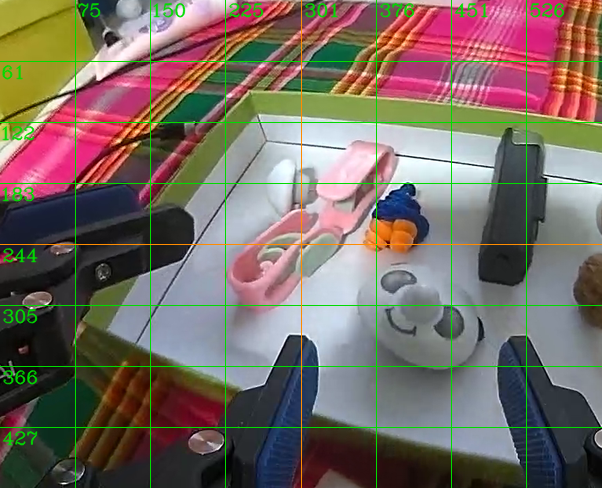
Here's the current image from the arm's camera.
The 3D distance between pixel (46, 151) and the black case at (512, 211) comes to 0.347 metres.
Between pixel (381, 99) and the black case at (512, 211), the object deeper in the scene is pixel (381, 99).
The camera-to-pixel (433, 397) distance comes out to 0.158 metres.
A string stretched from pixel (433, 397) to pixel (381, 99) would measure 0.132 metres.
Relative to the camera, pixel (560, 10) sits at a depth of 0.314 metres.
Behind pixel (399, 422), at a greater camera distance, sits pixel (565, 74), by 0.099 metres.
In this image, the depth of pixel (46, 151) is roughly 0.349 metres.
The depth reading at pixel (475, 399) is 0.152 metres.
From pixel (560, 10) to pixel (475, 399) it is 0.326 metres.
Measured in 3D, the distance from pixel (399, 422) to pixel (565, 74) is 0.235 metres.
